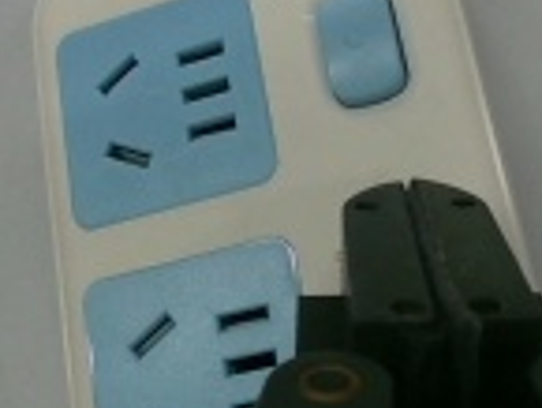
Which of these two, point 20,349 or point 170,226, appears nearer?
point 170,226

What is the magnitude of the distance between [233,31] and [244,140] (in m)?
0.018

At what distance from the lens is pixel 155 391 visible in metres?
0.118

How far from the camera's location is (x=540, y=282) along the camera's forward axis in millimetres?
131

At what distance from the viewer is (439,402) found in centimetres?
7.5

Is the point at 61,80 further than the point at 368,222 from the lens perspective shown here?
Yes

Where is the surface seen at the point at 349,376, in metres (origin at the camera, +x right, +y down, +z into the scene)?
(0.007, 0.015, 0.071)

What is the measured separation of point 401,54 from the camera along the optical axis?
0.380 feet

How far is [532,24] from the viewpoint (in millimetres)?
140

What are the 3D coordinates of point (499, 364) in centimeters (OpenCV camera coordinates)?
(2.1, 1.5, 7.3)

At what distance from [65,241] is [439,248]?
0.219ft

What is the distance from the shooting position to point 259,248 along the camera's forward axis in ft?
0.384

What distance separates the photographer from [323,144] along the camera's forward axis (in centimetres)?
11.7

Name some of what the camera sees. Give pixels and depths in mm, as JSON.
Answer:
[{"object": "blue switch", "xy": [364, 50], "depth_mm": 117}, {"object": "white power strip", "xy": [267, 174], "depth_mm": 119}]

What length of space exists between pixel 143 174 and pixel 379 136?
3.7 cm

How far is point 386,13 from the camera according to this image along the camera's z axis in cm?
11.7

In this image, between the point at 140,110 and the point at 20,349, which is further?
the point at 20,349

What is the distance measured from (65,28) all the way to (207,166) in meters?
0.037
